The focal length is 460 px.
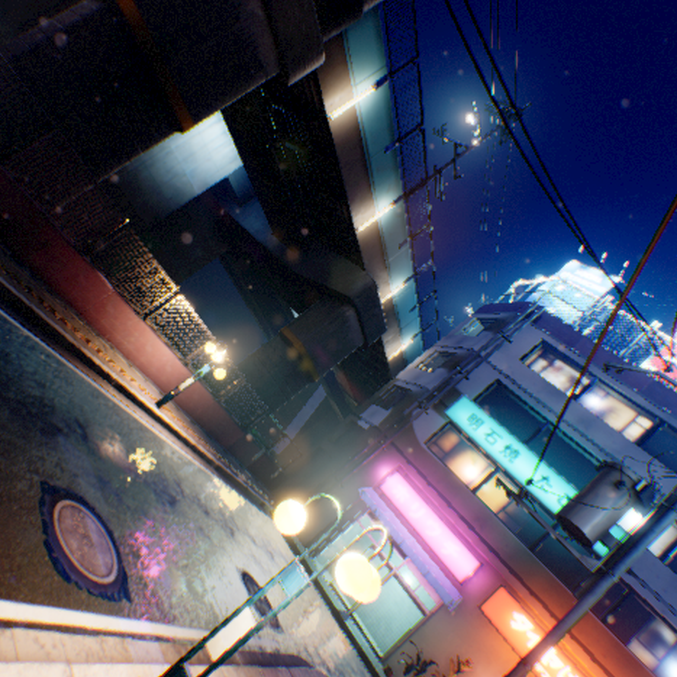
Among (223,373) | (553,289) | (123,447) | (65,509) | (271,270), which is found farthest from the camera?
(553,289)

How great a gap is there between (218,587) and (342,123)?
13.6 metres

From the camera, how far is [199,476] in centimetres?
1209

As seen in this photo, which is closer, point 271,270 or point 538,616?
point 538,616

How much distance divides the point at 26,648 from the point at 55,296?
8.23 m

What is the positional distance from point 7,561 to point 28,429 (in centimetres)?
211

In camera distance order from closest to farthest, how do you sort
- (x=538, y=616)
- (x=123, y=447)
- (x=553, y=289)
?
1. (x=123, y=447)
2. (x=538, y=616)
3. (x=553, y=289)

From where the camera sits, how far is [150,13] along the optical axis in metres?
9.13

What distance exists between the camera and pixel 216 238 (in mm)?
27916

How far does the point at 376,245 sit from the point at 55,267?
13384 mm

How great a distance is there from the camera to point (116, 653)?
429cm

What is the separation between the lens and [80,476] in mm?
5893

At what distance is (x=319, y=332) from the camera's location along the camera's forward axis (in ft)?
66.3

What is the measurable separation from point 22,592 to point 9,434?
1.97 metres

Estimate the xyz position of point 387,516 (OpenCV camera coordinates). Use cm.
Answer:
(190, 718, 1968)

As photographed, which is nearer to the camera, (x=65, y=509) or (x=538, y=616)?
(x=65, y=509)

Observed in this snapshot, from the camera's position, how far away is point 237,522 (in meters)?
12.5

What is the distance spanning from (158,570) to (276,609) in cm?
326

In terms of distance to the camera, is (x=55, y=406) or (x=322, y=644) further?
(x=322, y=644)

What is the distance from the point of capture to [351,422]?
24.9 meters

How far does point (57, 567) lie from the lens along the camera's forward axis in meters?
4.28

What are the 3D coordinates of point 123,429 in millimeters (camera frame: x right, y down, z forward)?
(-4223, 1772, 8832)

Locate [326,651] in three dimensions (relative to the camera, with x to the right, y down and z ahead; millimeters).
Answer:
(-363, 7819, 12203)
